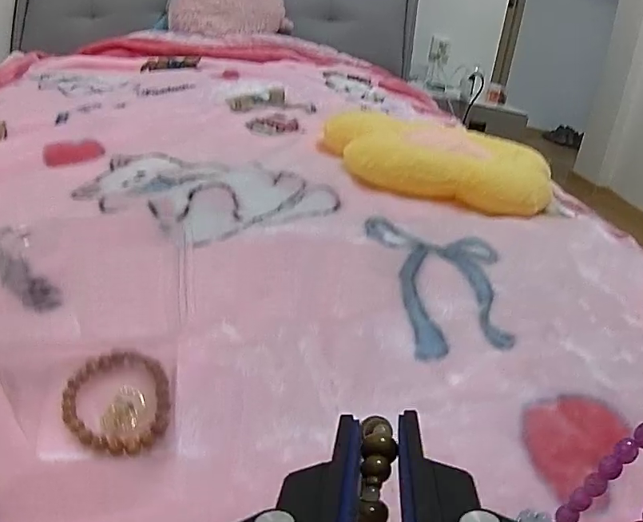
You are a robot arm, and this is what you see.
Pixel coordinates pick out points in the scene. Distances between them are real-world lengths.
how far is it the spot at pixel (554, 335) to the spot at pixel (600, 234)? 307 mm or so.
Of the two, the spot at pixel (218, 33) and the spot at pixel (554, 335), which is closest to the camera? the spot at pixel (554, 335)
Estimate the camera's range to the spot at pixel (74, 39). Depth: 1515 mm.
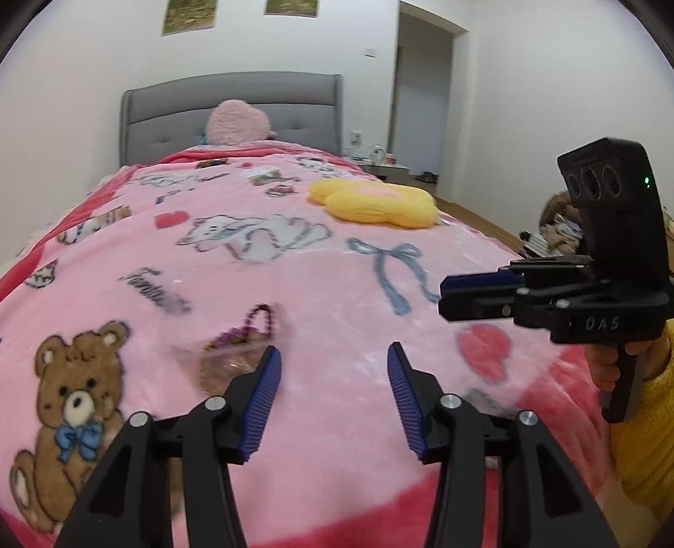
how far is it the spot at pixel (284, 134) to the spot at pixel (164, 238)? 1447 mm or so.
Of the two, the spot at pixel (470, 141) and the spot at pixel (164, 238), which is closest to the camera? the spot at pixel (164, 238)
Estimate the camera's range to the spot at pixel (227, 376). Depth: 193 mm.
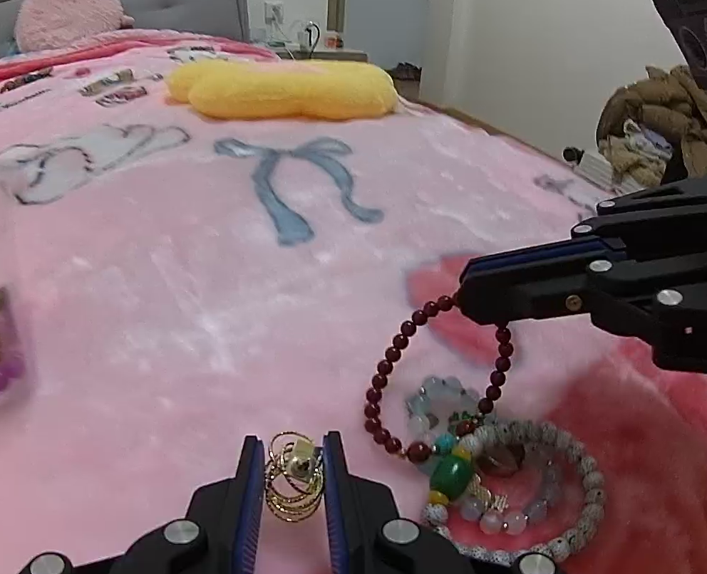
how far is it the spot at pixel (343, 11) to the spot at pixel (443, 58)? 1298 mm or so.
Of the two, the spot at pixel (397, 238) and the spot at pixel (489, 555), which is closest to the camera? the spot at pixel (489, 555)
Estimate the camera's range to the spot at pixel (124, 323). Depth: 175 mm.
